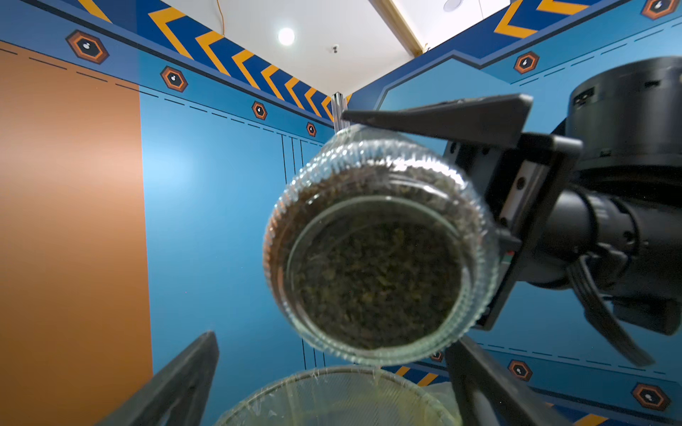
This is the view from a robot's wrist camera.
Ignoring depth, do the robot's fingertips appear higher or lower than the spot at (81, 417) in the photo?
higher
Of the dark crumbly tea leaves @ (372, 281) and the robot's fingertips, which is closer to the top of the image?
the dark crumbly tea leaves @ (372, 281)
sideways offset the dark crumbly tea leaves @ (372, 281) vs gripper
0.5 in right
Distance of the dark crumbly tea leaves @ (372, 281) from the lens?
3.1 in
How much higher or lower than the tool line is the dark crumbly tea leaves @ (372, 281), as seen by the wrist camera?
1.3 in up
